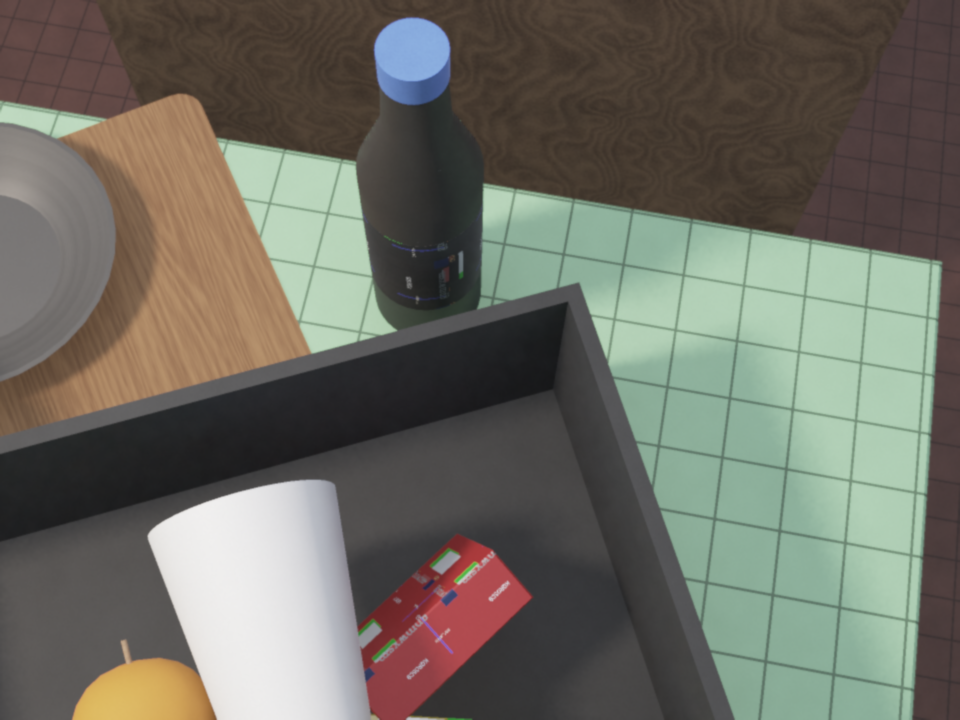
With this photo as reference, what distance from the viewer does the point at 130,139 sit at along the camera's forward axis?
30.54 inches

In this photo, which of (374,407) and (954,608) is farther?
(954,608)

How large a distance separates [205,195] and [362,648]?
29.3 cm

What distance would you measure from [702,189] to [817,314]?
1.982 feet

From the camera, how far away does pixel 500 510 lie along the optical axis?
69.2cm

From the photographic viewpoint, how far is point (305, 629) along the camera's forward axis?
535 mm

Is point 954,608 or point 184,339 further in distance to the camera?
point 954,608

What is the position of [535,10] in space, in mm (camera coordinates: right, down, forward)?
(47, -294, 1107)

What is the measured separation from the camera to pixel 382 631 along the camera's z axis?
613 millimetres

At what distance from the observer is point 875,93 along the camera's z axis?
1854 mm

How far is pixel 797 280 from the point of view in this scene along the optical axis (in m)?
0.746

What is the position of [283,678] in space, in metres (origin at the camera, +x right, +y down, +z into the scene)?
(-0.079, 0.128, 0.528)

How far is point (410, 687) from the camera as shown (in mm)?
587

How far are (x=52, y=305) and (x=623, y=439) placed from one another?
340 mm

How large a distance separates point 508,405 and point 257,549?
0.698ft

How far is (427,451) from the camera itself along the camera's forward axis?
0.703 metres

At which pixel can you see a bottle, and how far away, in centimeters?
(420, 184), 58.5 centimeters
